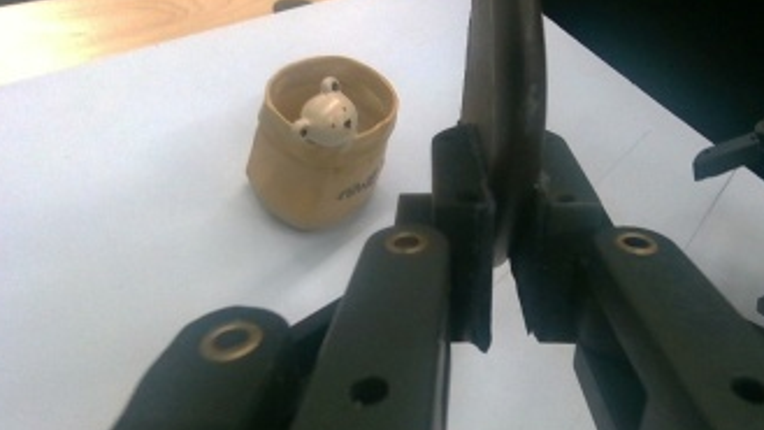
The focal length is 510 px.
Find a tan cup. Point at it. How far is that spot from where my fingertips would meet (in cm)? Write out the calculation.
Where the fingertips would meet: pixel (482, 194), depth ≈ 10.8 cm
Tan cup: pixel (314, 180), depth ≈ 28.3 cm
Forward = object depth - fingertip depth = 28.3 - 10.8 = 17.5 cm
Right of the fingertips ≈ -8.6 cm
Down from the fingertips ≈ -1.6 cm
Total distance = √(forward² + right² + down²) = √(17.5² + (-8.6)² + (-1.6)²) = 19.6 cm
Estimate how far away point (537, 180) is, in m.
0.09
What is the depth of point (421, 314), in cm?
6.6
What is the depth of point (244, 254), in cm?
29.7
